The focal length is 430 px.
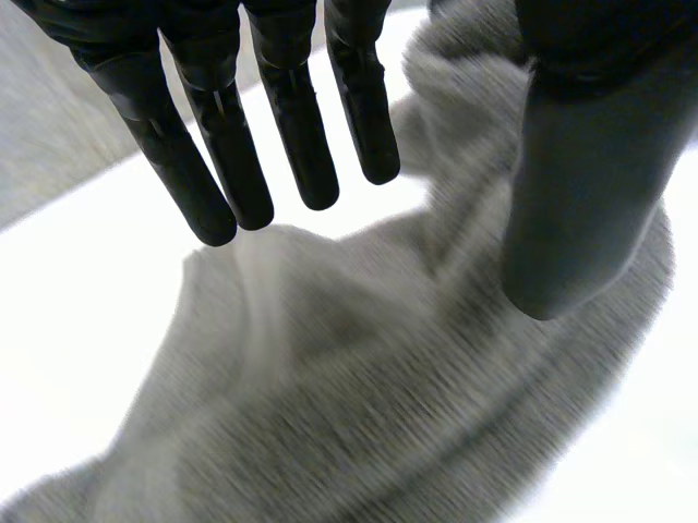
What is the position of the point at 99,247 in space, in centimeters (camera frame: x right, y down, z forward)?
(-27.9, -1.9, 47.5)

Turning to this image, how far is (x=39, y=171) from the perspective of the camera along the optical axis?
0.616 metres

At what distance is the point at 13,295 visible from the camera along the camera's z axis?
442 millimetres

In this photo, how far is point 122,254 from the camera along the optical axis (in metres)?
0.456

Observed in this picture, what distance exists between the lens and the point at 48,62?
0.586 m

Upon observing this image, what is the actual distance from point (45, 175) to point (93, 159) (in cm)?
6.9

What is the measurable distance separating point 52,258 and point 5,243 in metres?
0.138

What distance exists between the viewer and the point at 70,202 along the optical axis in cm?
60.8

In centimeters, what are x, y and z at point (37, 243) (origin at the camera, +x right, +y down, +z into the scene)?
(-38.8, -2.7, 52.7)

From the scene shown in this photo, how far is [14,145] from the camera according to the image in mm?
589

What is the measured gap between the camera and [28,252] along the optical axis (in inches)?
20.25

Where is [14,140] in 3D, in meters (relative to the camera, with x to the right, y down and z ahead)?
(-0.464, -0.174, 0.587)

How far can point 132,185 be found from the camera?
0.583 m

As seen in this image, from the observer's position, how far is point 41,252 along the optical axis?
0.504 meters

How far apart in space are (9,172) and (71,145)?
88 mm

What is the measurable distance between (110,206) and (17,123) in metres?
0.194
